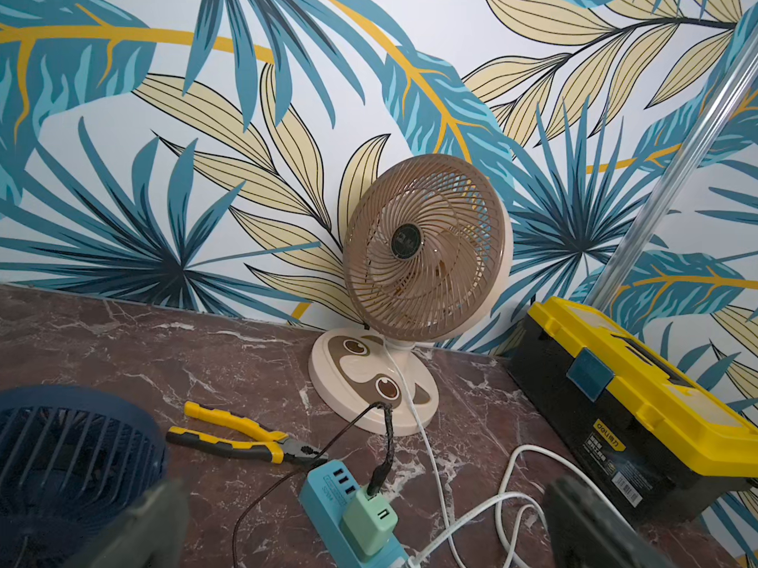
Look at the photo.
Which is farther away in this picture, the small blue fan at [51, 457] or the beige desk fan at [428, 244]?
The beige desk fan
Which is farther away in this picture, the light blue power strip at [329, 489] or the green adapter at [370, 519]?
The light blue power strip
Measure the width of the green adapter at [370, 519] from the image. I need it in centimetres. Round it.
About 5 cm
